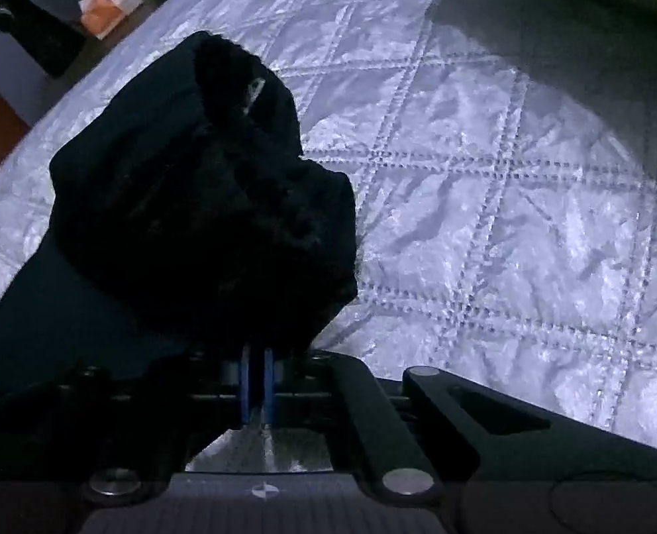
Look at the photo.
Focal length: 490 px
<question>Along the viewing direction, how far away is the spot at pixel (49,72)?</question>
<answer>About 36.1 inches from the camera.</answer>
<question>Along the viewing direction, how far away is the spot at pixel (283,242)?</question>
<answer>About 4.6 inches from the camera.</answer>
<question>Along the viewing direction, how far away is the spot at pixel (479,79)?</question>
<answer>About 6.5 inches from the camera.</answer>
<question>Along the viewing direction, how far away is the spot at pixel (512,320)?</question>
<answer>About 5.0 inches from the camera.</answer>
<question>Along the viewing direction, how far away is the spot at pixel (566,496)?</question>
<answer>About 2.1 inches from the camera.</answer>
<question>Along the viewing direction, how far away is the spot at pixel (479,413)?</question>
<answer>About 3.2 inches from the camera.</answer>
